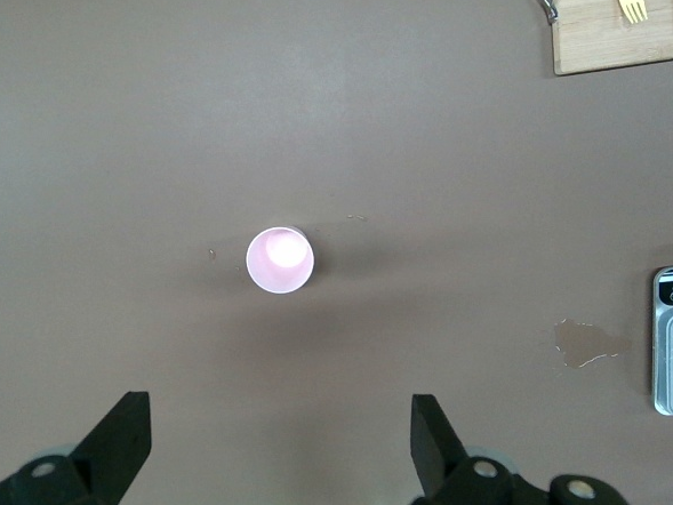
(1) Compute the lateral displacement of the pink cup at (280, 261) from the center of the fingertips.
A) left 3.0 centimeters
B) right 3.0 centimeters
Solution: A
